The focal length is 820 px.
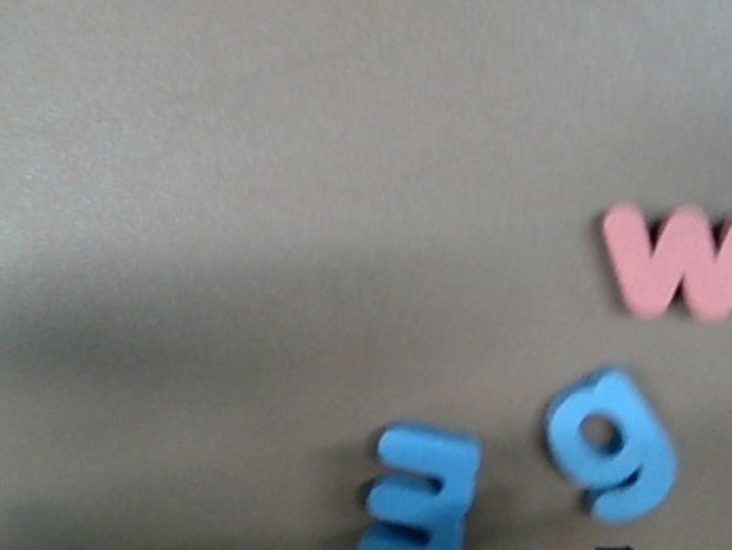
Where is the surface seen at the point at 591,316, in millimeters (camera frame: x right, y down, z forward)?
(54, 10, 192)

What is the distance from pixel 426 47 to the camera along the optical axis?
190mm

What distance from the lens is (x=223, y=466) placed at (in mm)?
213

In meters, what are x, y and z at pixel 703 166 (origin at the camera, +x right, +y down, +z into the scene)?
(0.077, -0.025, 0.183)

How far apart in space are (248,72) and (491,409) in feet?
0.329

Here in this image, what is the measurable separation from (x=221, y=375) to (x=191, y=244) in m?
0.034

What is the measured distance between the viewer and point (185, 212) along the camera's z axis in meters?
0.205

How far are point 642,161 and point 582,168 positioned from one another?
0.014 metres

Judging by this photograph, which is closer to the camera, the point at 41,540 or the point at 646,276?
the point at 646,276

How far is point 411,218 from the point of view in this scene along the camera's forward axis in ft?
0.642

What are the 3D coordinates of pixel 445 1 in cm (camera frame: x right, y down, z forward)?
(1.8, -6.3, 18.7)

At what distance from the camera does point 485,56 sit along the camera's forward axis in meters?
0.188

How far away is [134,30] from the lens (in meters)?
0.200

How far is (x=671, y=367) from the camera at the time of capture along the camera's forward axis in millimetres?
191

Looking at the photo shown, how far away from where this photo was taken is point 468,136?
0.191 metres

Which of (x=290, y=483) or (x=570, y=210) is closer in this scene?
(x=570, y=210)

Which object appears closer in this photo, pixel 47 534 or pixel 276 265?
pixel 276 265

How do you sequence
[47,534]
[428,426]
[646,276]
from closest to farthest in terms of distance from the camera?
[646,276] → [428,426] → [47,534]

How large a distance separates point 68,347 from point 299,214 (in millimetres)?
70

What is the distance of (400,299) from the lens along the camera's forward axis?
199 mm

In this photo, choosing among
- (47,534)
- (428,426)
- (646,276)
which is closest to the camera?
(646,276)

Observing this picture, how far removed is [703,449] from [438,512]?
0.065 metres

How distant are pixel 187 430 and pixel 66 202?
65 millimetres
